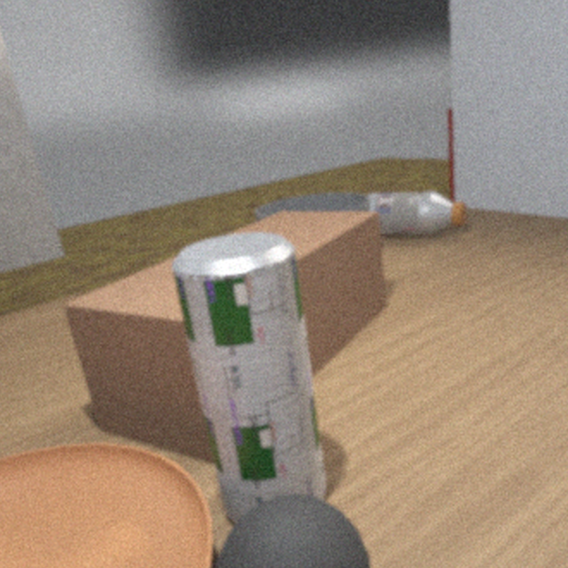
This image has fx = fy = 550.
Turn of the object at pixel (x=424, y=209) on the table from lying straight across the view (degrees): 30
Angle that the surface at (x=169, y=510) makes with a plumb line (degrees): 60
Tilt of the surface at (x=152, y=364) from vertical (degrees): 0
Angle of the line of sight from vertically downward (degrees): 72
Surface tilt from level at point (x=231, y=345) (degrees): 90
